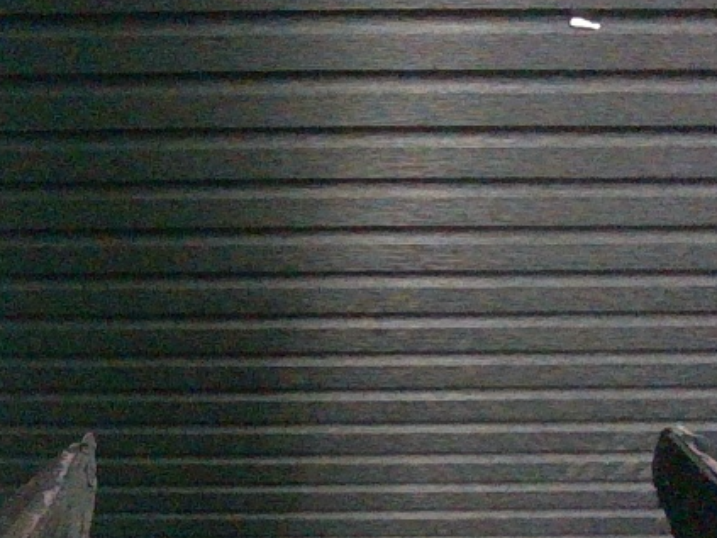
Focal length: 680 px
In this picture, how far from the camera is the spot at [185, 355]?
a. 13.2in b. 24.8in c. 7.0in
a.
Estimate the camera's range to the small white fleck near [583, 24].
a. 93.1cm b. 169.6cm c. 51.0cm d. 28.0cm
d.
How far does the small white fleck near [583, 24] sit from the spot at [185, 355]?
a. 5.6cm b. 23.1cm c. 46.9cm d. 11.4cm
b.
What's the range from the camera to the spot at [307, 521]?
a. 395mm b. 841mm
a.
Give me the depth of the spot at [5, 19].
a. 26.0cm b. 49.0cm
a.
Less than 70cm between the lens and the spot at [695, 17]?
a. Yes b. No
a.
